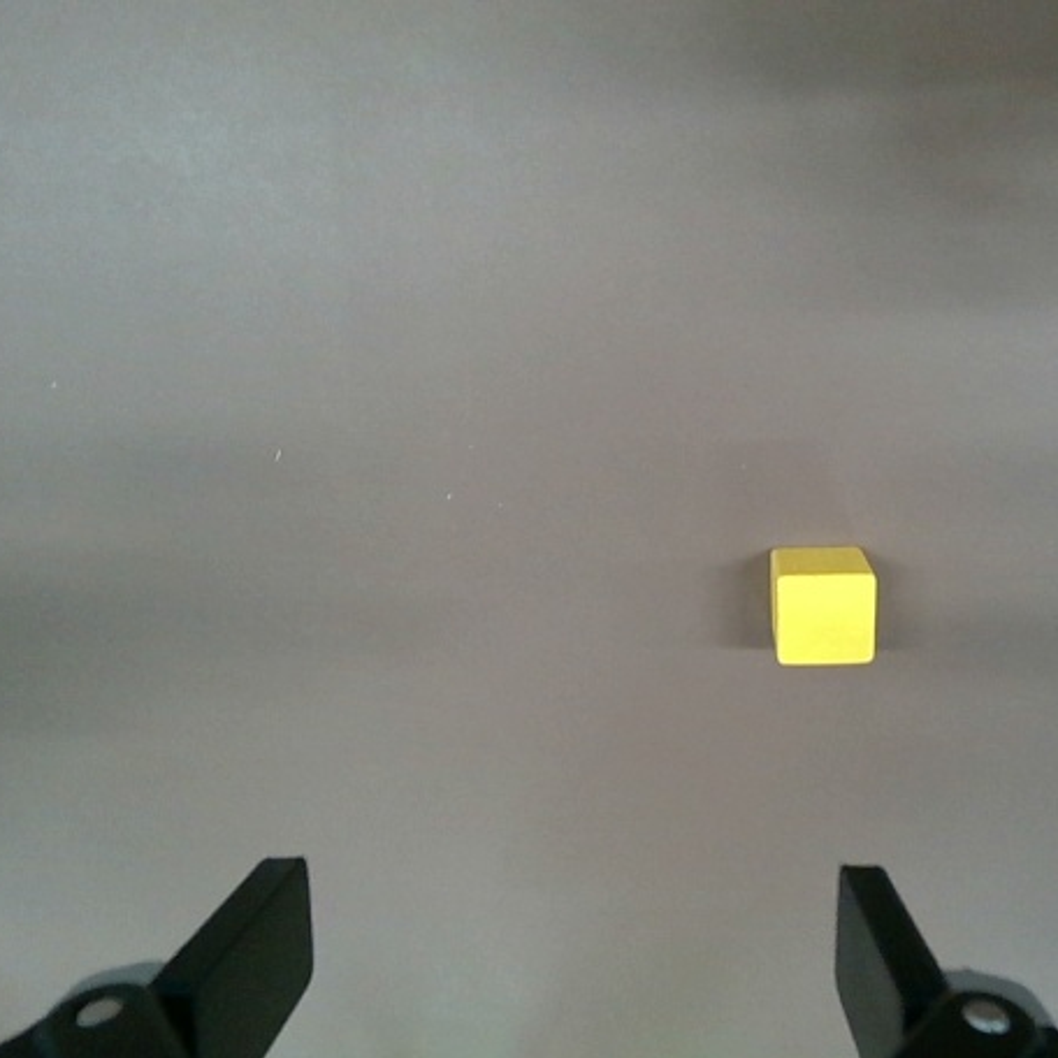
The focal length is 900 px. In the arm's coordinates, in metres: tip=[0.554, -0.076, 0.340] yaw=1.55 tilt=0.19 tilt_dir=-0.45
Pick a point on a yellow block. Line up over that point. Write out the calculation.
Yellow block: at (824, 590)
Spot straight below the gripper: (664, 491)
Offset right in the image ≈ 0.083 m
Offset up in the image ≈ -0.041 m
Image right, in the arm's axes = (cos(yaw), sin(yaw)) = (cos(1.55), sin(1.55)) = (0.021, 1.000)
Image up, in the arm's axes = (-sin(yaw), cos(yaw)) = (-1.000, 0.021)
Move = offset right × image right + offset up × image up = 0.083 × (0.021, 1.000) + (-0.041) × (-1.000, 0.021) = (0.043, 0.082) m
New position = tip + move = (0.554, -0.076) + (0.043, 0.082) = (0.597, 0.006) m
Length of the move = √(0.043² + 0.082²) = 0.093 m
Lined up before the move (within 0.02 m)? 0.093 ≥ 0.02, so no
